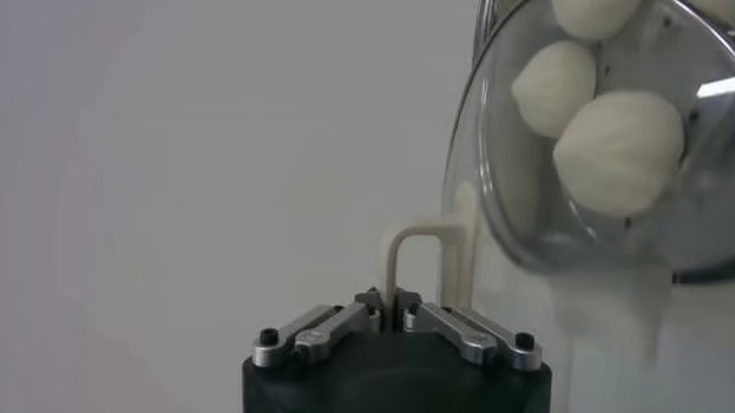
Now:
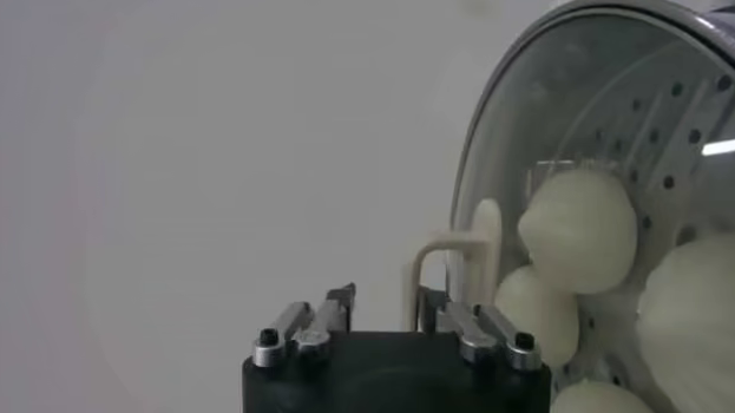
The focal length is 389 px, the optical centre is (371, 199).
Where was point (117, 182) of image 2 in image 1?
[160, 41]
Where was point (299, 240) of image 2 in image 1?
[330, 98]
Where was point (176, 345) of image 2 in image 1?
[218, 196]
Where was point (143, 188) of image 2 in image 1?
[184, 46]
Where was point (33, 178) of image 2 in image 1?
[84, 37]
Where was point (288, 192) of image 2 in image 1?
[320, 52]
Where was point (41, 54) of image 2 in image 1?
out of view
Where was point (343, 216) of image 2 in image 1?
[372, 75]
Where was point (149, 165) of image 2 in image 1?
[189, 24]
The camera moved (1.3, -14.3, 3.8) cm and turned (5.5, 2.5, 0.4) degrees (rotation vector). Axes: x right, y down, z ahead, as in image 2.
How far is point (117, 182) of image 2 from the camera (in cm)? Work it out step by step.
In image 1: (160, 41)
Lens distortion: small
With the camera's turn undone = (160, 41) rotated by (-5.5, -2.5, -0.4) degrees = (144, 81)
Parallax in y = 81 - 182 = -101 px
Pixels from centre = 81 - 199 = -118 px
Depth = (focal length * move down - pixels from centre * move ahead) / parallax = (389 * (-14.3) - (-118) * 3.8) / (-101) = (-5562.7 - (-448.4)) / (-101) = -5114.3 / (-101) = 50.6 cm
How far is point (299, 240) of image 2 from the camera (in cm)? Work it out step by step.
In image 1: (330, 98)
Lens distortion: small
With the camera's turn undone = (330, 98) rotated by (-5.5, -2.5, -0.4) degrees = (313, 137)
Parallax in y = 137 - 240 = -103 px
Pixels from centre = 137 - 199 = -62 px
Depth = (focal length * move down - pixels from centre * move ahead) / parallax = (389 * (-14.3) - (-62) * 3.8) / (-103) = (-5562.7 - (-235.6)) / (-103) = -5327.1 / (-103) = 51.7 cm
